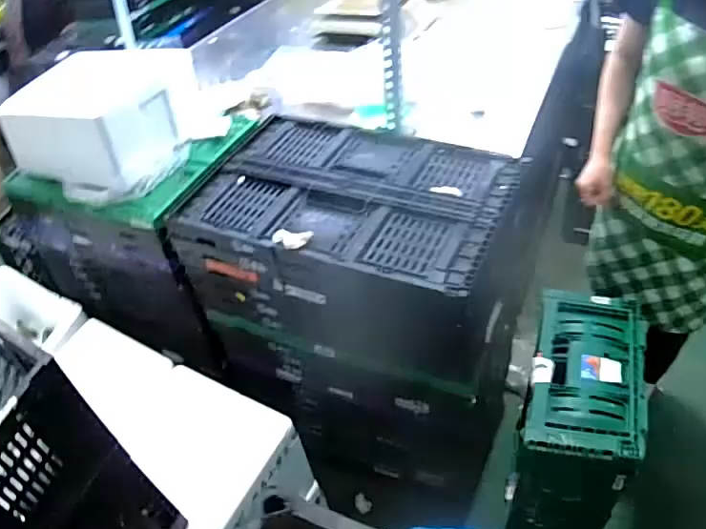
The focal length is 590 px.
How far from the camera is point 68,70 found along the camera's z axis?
4.289ft

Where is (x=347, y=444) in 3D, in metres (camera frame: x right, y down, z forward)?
(-0.022, 0.455, 1.441)

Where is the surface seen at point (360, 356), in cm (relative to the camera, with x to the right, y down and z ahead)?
(1.2, 17.9, 114.1)

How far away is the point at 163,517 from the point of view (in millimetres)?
834

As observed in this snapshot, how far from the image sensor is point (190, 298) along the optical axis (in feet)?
4.36

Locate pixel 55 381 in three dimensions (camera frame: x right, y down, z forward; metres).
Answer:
(-0.355, 0.129, 0.615)

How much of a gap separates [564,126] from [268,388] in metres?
1.64

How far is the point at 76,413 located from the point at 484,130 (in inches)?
42.90

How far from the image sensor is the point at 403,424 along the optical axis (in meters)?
1.32

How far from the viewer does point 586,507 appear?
3.812 feet

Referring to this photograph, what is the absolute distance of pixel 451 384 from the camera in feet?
3.48

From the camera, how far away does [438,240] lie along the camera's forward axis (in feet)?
3.21

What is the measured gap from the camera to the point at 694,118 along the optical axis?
2.900ft

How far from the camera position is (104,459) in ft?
2.29
